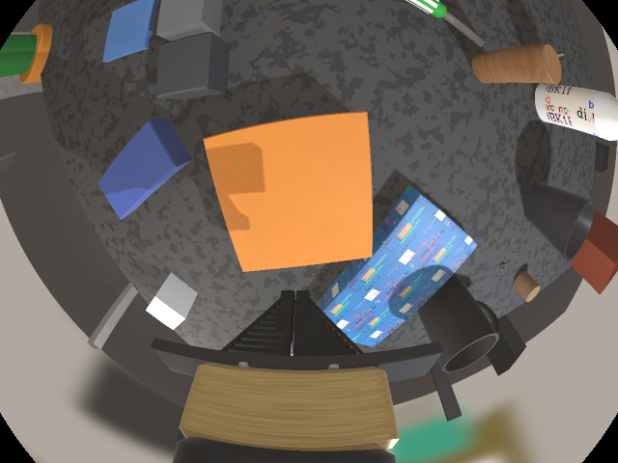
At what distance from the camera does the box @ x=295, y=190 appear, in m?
0.134 m
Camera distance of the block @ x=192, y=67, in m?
0.096 m
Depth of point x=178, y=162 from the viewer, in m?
0.141 m
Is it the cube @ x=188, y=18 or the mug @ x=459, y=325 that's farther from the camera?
The mug
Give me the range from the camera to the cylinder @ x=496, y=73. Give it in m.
0.098 m
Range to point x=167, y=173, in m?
0.140 m
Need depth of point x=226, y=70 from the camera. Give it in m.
0.125 m
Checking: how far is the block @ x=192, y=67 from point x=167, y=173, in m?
0.079 m
